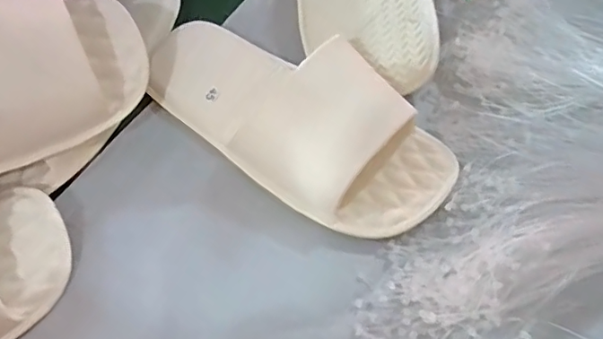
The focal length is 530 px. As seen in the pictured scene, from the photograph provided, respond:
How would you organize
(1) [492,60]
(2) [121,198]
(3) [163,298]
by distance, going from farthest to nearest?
(1) [492,60] → (2) [121,198] → (3) [163,298]

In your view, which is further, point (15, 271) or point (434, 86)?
point (434, 86)

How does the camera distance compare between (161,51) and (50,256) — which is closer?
(50,256)

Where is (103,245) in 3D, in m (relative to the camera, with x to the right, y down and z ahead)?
(-0.127, 0.049, 0.338)

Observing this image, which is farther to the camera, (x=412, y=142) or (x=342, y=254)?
(x=412, y=142)

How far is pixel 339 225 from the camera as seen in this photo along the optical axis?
332 mm

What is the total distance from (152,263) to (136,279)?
0.013m

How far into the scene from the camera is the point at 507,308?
287 mm

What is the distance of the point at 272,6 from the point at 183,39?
0.090 meters

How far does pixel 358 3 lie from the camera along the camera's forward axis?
0.409m

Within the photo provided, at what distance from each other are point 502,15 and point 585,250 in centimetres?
19.8

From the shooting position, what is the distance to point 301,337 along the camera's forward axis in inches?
11.91

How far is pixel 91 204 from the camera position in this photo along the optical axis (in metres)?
0.355

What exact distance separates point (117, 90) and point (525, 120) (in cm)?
28.5

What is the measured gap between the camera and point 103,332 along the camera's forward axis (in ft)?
1.001

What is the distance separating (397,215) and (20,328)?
234 mm

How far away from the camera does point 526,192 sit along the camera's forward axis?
0.335 m

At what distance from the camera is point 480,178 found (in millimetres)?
345

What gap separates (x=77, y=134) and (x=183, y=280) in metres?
0.120

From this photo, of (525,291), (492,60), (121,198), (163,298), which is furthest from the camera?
(492,60)

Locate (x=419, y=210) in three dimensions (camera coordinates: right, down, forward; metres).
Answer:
(0.074, 0.026, 0.332)

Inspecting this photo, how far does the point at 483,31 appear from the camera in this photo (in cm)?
40.4

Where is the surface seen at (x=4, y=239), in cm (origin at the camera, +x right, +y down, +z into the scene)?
(-18.3, 4.3, 32.5)
